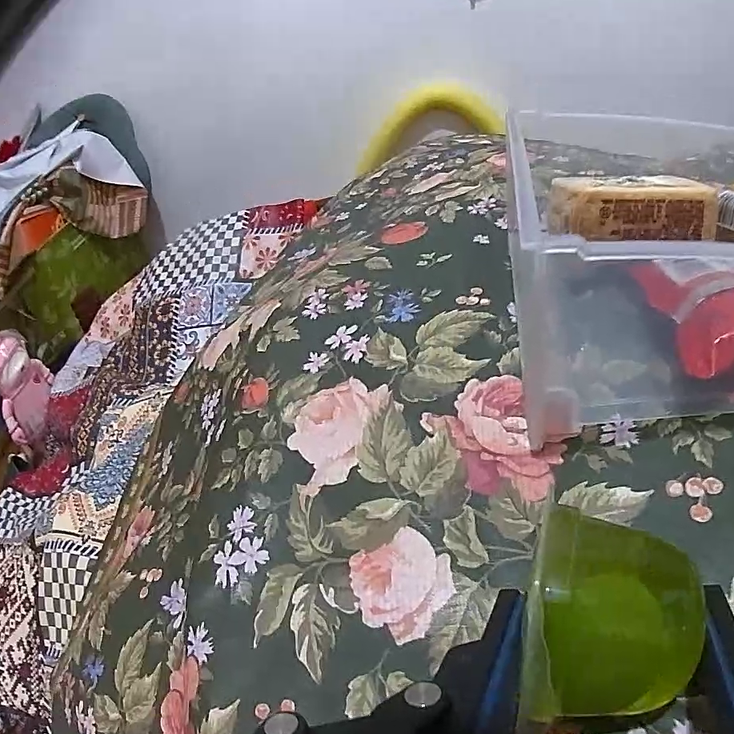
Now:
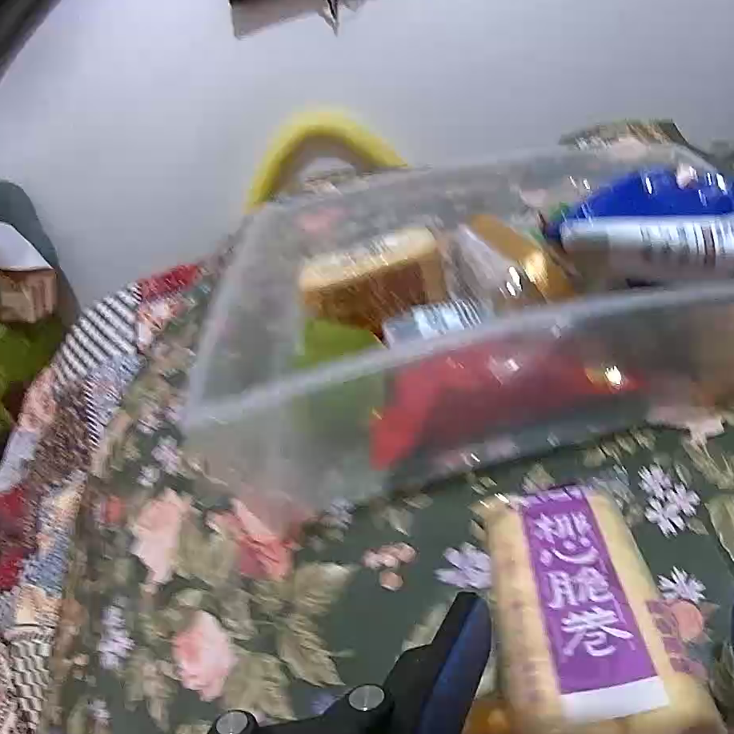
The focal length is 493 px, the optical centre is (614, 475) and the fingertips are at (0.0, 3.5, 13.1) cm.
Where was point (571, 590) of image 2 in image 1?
out of view
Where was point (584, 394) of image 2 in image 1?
out of view
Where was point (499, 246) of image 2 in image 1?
out of view
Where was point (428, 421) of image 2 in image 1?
out of view
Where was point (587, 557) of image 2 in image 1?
out of view
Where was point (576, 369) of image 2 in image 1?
out of view
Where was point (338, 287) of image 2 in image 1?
[620, 198]
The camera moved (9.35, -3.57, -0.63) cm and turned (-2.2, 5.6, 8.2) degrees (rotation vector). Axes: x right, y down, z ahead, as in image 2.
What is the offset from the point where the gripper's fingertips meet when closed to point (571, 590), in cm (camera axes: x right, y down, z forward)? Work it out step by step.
Match in image 1: out of view, so can't triangulate
Depth by eye ≈ 12.3 cm
Right of the camera = (x - centre x) * depth / focal length = (571 - 614) * 12.3 / 493 = -1.1 cm
Down from the camera = (y - centre y) * depth / focal length = (590 - 475) * 12.3 / 493 = 2.9 cm
From the fingertips = (right, down, depth) - fingertips = (-1.1, 2.9, 12.3) - (0.0, 3.5, 13.1) = (-1.1, -0.6, -0.8) cm
Between the fingers? yes
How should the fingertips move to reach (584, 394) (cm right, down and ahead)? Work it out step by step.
Match in image 1: out of view, so can't triangulate
Depth by eye ≈ 18.2 cm
Right of the camera = (x - centre x) * depth / focal length = (584 - 614) * 18.2 / 493 = -1.1 cm
Down from the camera = (y - centre y) * depth / focal length = (394 - 475) * 18.2 / 493 = -3.0 cm
From the fingertips = (right, down, depth) - fingertips = (-1.1, -3.0, 18.2) - (0.0, 3.5, 13.1) = (-1.1, -6.5, 5.1) cm
Between the fingers? no
